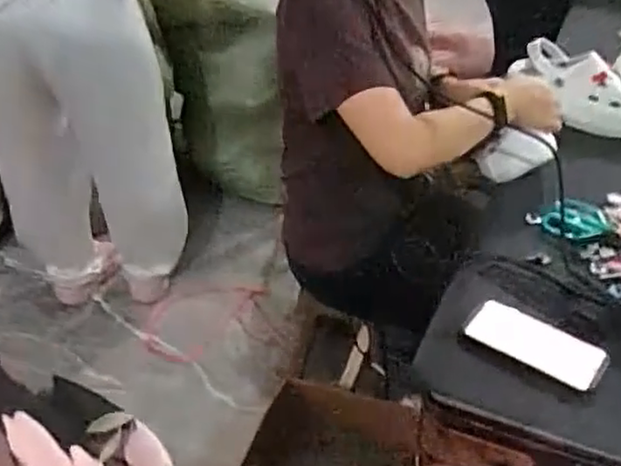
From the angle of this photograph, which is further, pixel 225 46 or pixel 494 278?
pixel 225 46

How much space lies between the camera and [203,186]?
2164mm

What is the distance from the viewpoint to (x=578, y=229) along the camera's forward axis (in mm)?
948

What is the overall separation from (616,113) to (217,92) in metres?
1.163

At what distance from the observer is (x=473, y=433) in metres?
0.751

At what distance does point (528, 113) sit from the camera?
100.9 centimetres

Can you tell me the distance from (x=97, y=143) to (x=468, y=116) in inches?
43.63

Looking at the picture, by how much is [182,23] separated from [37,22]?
0.520 metres

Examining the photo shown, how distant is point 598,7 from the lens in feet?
5.343

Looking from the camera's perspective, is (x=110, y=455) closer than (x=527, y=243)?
Yes

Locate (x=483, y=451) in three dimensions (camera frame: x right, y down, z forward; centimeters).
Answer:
(20.0, 25.3, 76.4)

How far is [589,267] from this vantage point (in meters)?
0.896

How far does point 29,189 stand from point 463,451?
144.9cm

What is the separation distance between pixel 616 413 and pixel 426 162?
1.309 ft

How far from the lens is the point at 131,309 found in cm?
195.9

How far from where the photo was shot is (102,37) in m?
1.442

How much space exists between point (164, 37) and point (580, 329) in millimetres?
1506

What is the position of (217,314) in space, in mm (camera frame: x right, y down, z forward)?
(-262, 233, 1927)

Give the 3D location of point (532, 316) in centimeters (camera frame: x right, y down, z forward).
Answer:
(27.5, 10.3, 82.3)

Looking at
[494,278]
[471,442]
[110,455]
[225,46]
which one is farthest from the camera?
[225,46]

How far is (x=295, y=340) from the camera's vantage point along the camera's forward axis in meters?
1.752

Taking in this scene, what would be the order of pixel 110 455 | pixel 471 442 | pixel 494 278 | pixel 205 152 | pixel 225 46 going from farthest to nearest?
pixel 205 152, pixel 225 46, pixel 494 278, pixel 471 442, pixel 110 455

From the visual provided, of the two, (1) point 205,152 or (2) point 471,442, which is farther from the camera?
(1) point 205,152
